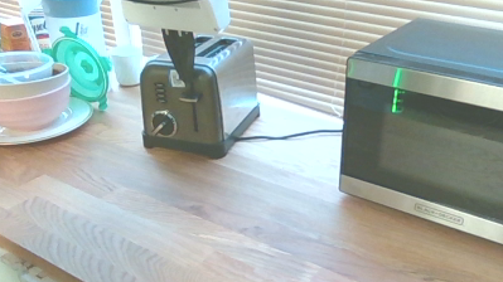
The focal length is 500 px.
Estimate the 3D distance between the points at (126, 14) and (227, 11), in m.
0.193
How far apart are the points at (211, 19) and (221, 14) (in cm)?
1.7
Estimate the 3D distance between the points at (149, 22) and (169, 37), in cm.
4.0
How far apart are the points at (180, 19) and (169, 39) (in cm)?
5.7
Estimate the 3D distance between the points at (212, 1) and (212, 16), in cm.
2.3
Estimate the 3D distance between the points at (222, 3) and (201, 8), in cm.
3.4
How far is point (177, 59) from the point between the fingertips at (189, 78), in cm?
4.1
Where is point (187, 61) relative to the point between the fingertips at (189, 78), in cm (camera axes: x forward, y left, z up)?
-3.5, -0.3, 2.3
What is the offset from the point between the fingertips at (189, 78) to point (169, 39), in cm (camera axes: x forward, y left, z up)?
-4.2, 2.5, 5.8
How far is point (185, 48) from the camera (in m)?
0.825
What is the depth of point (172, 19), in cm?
79.6
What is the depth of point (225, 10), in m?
0.761
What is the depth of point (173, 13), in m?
0.787
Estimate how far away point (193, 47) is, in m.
0.836
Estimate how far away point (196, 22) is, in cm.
77.5
